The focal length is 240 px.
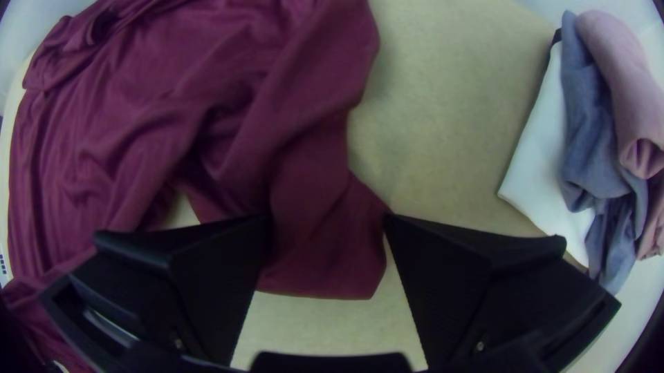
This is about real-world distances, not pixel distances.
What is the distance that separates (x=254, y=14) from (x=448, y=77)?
132 mm

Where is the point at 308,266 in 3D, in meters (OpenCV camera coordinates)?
(-0.011, 0.049, 0.101)

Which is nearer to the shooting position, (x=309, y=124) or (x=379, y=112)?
(x=309, y=124)

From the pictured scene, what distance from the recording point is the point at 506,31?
0.155 m

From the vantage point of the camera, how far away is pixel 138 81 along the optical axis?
0.117 metres

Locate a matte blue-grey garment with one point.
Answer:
(588,137)

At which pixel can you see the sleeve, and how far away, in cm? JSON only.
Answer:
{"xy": [326, 262], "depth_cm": 10.2}

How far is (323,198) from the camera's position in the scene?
0.332 feet

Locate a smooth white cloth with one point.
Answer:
[539,186]

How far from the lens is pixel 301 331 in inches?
4.21

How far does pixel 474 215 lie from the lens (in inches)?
4.93

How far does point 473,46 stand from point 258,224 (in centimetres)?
18.7

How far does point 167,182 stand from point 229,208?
0.038m

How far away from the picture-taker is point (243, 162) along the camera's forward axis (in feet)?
0.307

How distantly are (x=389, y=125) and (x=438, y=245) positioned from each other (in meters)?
0.081

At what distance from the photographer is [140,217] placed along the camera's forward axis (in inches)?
3.53

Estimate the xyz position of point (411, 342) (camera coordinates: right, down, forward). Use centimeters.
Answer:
(4.9, 11.6, 11.0)

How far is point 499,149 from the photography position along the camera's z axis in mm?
134

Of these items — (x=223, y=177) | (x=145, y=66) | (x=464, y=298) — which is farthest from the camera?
(x=145, y=66)
